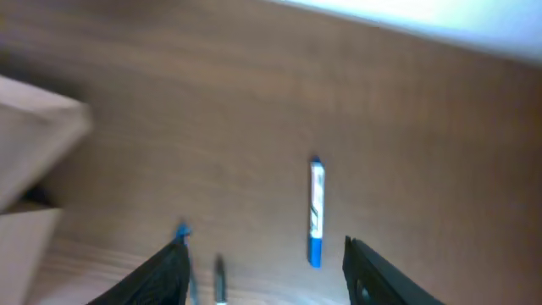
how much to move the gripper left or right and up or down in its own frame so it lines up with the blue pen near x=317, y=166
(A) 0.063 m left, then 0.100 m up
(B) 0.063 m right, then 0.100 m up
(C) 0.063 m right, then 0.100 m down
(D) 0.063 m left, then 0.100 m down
(C) 0.063 m right, then 0.100 m down
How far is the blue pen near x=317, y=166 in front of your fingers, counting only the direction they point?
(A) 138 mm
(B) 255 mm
(B) 255 mm
